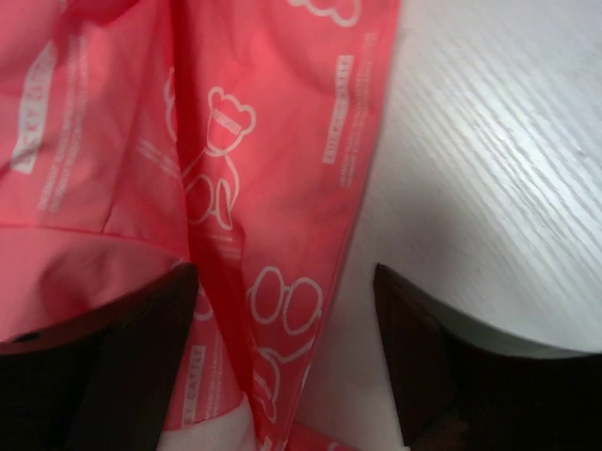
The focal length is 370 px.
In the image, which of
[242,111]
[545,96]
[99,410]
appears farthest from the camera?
[242,111]

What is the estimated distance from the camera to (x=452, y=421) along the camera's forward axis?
74mm

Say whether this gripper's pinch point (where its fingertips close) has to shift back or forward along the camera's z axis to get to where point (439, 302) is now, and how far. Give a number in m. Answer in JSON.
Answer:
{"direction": "back", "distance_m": 0.050}

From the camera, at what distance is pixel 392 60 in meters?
0.143

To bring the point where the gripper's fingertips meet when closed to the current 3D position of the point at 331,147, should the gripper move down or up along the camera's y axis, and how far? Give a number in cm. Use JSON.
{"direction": "up", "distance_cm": 4.9}

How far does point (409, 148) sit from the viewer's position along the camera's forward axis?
0.145m

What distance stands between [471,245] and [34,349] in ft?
0.450

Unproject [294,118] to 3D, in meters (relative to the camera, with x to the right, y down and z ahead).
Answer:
(-0.003, -0.046, 0.151)

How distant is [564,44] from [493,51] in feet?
0.071

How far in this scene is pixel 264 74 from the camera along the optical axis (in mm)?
153

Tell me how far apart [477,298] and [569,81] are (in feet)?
0.272

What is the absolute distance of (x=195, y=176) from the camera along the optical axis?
0.566 feet

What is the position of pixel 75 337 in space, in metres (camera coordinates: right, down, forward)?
(-0.045, 0.021, 0.072)

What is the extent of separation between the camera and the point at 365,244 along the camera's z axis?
15.6 centimetres

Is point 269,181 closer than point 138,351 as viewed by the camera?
No

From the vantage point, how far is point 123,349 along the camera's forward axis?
86mm

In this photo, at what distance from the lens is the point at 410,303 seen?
0.333 ft

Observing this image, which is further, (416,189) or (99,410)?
(416,189)

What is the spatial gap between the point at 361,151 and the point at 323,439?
0.432ft

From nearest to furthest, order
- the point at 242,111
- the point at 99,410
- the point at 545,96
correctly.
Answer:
the point at 99,410
the point at 545,96
the point at 242,111

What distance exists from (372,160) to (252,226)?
0.185 feet

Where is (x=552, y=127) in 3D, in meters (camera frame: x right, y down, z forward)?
(0.088, -0.036, 0.128)

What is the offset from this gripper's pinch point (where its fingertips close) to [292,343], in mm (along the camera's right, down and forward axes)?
(2, 30, 3)

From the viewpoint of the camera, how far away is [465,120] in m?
0.137

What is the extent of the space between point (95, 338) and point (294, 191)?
9.2 centimetres

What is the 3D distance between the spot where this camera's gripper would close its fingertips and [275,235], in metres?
0.015
